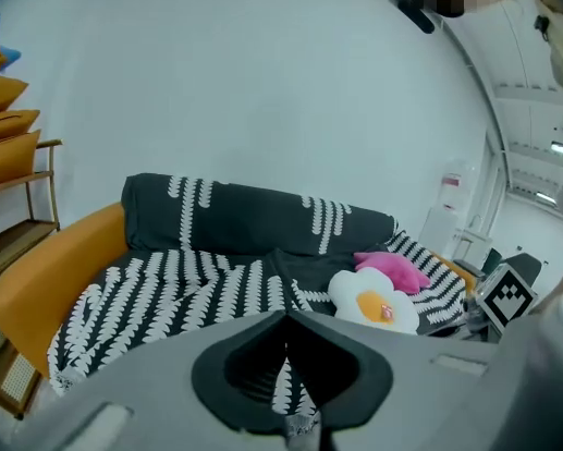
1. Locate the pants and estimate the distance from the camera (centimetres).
I can't see the pants here.
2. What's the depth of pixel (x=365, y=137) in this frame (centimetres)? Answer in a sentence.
I'd estimate 79.8 cm.
